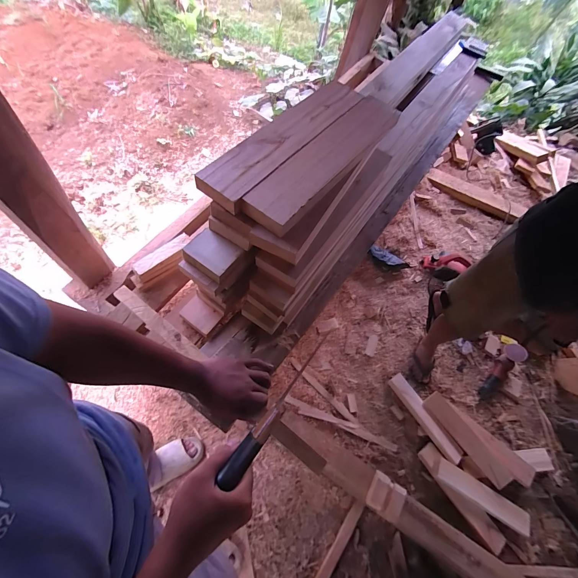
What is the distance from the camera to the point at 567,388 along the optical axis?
4.437ft

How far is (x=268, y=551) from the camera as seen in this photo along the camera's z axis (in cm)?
103.9

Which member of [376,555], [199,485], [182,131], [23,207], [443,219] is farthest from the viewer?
[182,131]

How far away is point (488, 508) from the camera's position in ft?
3.697

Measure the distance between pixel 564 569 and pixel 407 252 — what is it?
1428mm

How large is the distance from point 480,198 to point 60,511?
2212 millimetres

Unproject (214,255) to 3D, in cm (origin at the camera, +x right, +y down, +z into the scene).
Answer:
(-12.2, -5.6, 48.3)

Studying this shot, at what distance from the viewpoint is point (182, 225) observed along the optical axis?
2.628 feet

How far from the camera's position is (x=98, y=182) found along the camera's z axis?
2.110 metres

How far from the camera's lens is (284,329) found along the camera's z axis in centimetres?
68.0

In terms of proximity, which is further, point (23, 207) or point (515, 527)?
point (515, 527)

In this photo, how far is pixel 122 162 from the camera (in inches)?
88.07

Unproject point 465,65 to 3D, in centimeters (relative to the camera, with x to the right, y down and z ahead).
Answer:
(60.4, -76.3, 100.3)

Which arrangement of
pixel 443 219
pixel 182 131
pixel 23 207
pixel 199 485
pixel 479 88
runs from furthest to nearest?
1. pixel 182 131
2. pixel 443 219
3. pixel 479 88
4. pixel 23 207
5. pixel 199 485

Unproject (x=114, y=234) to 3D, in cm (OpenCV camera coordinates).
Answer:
(-120.9, -38.1, 203.5)

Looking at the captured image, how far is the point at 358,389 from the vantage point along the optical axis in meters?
1.336

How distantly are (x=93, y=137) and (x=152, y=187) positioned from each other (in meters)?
0.597

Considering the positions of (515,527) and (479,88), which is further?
(479,88)

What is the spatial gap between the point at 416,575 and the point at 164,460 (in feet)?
3.444

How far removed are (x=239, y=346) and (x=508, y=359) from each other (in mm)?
1398

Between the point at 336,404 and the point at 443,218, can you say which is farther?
the point at 443,218

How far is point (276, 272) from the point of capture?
0.490 m

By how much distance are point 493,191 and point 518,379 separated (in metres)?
1.166
